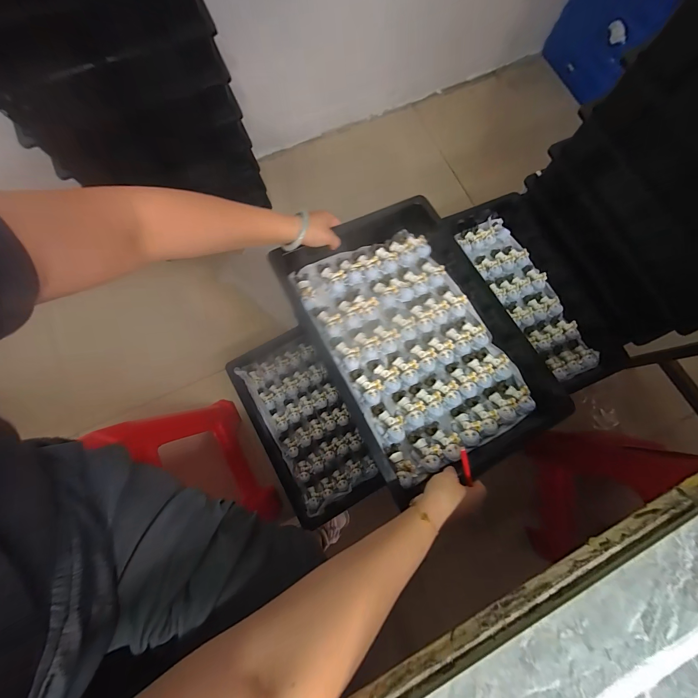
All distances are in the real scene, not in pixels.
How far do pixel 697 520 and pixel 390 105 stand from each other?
149.9 centimetres

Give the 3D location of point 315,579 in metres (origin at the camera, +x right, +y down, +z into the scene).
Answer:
(-0.031, 0.211, 0.274)

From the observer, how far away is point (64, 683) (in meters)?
0.277

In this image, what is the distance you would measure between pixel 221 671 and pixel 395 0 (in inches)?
56.13

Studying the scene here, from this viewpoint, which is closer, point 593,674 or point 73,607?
point 593,674

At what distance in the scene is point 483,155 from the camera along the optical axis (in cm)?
117.5

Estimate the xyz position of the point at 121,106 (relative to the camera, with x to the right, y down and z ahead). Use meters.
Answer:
(-0.460, -0.489, 0.604)

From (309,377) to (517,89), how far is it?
1.456m

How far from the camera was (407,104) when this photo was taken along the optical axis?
124.5cm

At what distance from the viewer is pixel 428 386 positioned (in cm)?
49.7

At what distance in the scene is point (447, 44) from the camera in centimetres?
112.4

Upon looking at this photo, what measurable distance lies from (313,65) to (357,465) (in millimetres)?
1086

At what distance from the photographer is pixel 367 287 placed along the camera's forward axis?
0.546 m

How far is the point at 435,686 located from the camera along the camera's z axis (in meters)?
0.207

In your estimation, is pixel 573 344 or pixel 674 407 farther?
pixel 674 407

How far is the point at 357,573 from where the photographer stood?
27.4 centimetres

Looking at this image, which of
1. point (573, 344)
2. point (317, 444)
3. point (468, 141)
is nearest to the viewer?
point (573, 344)

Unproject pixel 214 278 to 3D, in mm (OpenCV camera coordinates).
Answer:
(-470, -246, 1048)

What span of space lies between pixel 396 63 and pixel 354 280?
1066 millimetres

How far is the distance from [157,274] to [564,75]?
5.822 feet

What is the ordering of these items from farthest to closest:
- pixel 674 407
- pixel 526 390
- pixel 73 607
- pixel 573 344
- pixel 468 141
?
1. pixel 468 141
2. pixel 674 407
3. pixel 573 344
4. pixel 526 390
5. pixel 73 607

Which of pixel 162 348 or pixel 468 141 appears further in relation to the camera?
pixel 468 141

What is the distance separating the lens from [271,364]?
0.806m
